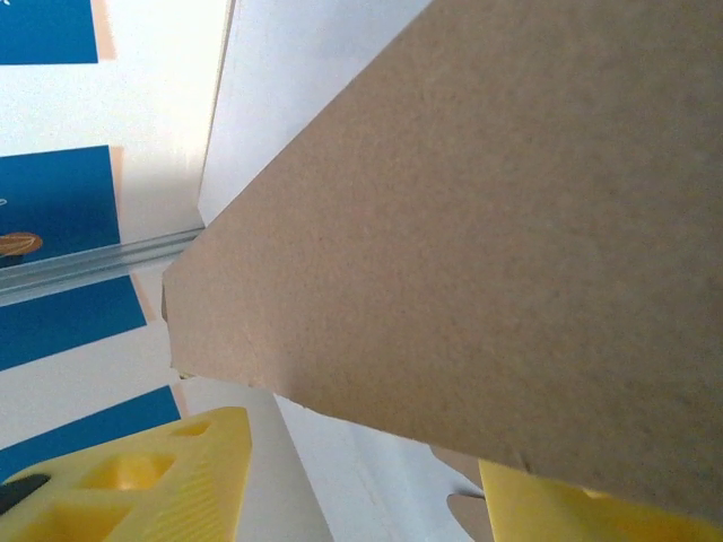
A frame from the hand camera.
Input: What's the depth of the point at (257, 462) in this frame? [cm] Digits only.
Output: 71.1
Input: Could you estimate how far the point at (218, 462) is from the camera? [cm] Digits only.
Output: 7.4
Input: Now find how far the point at (257, 462) is from the point at (77, 224). [cm] Digits only.
Output: 45.8
Input: Which lies at a shorter distance from the camera: the point at (443, 518) or the point at (124, 456)?
Output: point at (124, 456)
